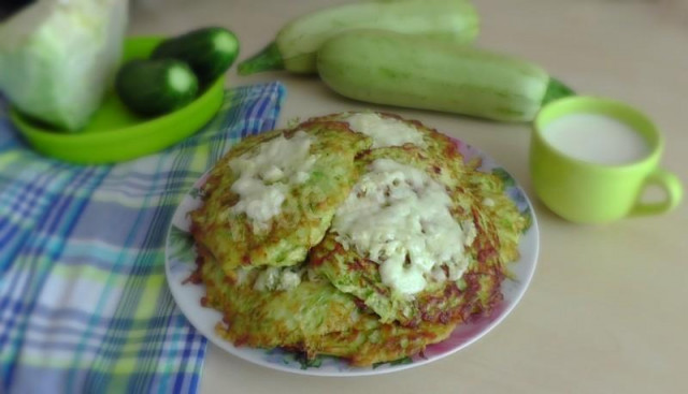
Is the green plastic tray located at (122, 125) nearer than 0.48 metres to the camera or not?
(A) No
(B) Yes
A
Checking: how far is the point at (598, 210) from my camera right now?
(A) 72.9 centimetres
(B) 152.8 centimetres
A
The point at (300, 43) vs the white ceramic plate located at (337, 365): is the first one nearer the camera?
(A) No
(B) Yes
A
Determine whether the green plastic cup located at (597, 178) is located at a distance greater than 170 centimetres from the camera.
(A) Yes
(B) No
B
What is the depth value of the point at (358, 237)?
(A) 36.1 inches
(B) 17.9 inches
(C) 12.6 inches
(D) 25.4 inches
D
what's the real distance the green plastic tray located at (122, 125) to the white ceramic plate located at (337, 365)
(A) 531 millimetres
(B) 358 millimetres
B
